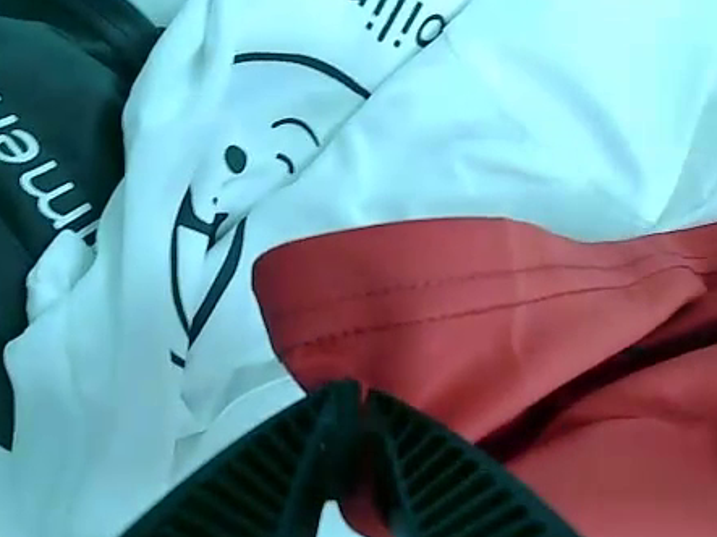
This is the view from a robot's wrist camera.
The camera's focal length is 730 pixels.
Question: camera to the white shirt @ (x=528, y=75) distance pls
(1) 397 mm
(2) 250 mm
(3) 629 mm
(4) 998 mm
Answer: (2)

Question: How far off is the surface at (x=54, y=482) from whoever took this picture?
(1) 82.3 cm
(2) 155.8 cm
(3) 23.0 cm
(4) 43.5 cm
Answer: (3)

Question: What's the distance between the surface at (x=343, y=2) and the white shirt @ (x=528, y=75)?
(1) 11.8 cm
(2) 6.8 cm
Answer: (2)

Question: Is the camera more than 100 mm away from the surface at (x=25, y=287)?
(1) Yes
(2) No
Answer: (1)

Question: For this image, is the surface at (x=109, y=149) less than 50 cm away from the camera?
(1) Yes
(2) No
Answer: (1)

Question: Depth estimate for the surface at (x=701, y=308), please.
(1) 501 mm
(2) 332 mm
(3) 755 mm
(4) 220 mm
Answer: (4)

